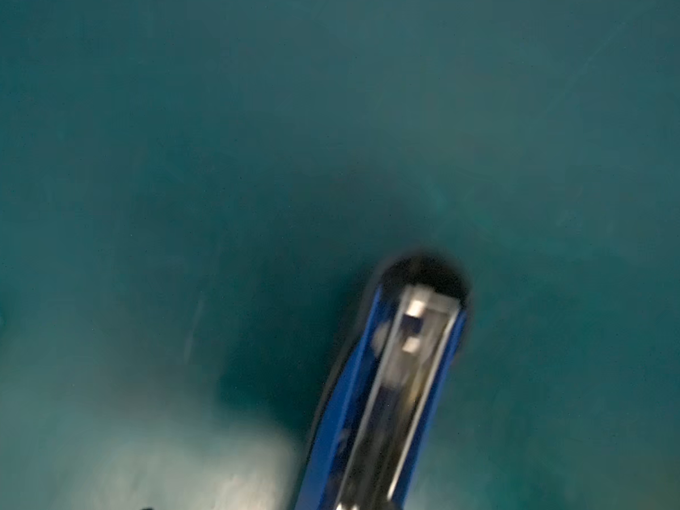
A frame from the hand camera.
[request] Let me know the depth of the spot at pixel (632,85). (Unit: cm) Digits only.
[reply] 13.7
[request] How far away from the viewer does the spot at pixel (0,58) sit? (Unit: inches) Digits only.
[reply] 4.1
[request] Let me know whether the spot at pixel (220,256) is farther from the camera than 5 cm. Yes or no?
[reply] yes
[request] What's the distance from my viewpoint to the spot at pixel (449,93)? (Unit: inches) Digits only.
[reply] 5.0
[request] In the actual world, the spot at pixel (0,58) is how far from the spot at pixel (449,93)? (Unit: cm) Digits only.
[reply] 13.7
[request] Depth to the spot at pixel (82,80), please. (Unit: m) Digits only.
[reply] 0.108
